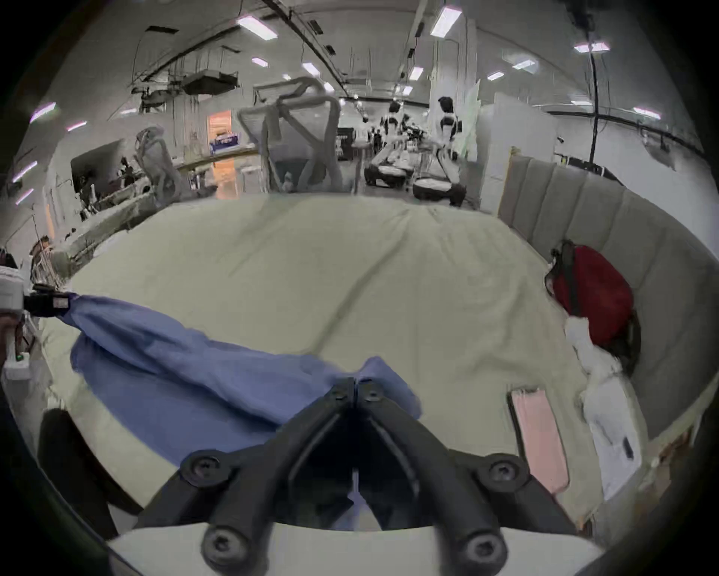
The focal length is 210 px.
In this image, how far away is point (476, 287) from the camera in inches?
15.74

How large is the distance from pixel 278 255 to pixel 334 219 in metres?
0.26

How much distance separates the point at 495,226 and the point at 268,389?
92.9 cm

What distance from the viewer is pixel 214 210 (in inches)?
30.60

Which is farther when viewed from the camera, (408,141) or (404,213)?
(408,141)

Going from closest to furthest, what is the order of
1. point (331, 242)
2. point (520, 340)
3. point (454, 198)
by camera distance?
1. point (520, 340)
2. point (331, 242)
3. point (454, 198)

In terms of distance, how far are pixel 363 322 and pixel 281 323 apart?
0.12m

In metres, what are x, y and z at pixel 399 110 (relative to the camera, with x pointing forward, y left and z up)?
(2.737, -0.680, 2.995)

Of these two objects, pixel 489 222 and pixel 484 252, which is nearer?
pixel 484 252

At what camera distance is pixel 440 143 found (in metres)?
2.11

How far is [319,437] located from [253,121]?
114.9cm

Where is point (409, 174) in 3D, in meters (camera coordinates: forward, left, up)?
(3.536, -0.931, 2.120)

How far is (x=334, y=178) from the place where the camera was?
40.38 inches

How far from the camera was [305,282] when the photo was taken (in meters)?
0.39

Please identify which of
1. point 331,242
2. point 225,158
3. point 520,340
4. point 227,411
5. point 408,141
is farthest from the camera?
point 408,141

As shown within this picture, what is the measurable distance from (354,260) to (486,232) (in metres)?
0.54

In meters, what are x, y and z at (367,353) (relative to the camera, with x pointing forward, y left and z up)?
(0.272, -0.010, -0.086)

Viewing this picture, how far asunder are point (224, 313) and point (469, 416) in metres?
0.39

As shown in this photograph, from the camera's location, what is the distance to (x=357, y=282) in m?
0.39

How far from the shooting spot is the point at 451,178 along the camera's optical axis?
8.080 ft

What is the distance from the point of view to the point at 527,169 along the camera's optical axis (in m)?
0.60

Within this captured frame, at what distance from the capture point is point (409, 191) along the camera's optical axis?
3.24 metres

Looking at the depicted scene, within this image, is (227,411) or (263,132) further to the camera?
(263,132)
